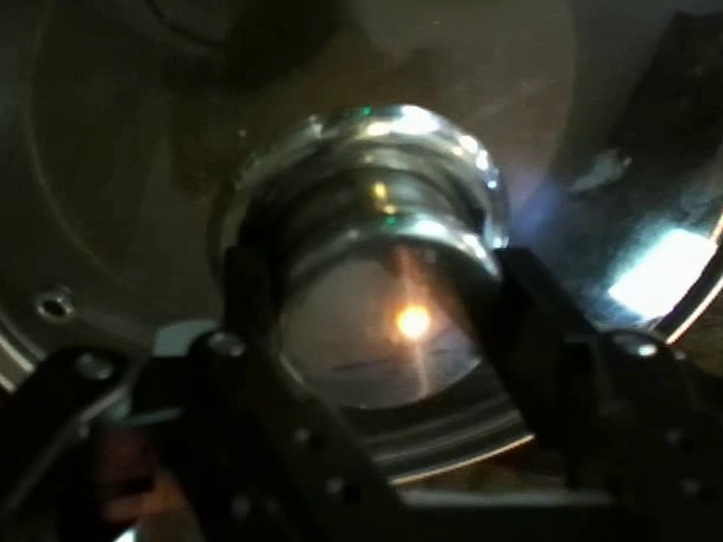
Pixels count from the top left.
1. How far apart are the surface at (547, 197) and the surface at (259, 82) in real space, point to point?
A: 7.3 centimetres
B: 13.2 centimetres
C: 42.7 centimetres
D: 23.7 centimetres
A: 7.3 centimetres
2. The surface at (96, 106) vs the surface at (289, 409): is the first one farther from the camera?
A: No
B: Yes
B: Yes
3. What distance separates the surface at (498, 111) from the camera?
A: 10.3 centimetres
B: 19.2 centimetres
B: 19.2 centimetres
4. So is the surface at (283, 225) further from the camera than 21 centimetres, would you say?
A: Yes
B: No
B: No
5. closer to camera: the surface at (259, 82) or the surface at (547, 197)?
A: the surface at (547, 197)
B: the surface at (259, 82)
B: the surface at (259, 82)
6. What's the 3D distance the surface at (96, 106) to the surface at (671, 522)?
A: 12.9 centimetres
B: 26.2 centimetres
A: 12.9 centimetres
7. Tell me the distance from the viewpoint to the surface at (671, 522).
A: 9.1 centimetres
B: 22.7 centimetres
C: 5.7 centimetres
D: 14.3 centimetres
A: 9.1 centimetres
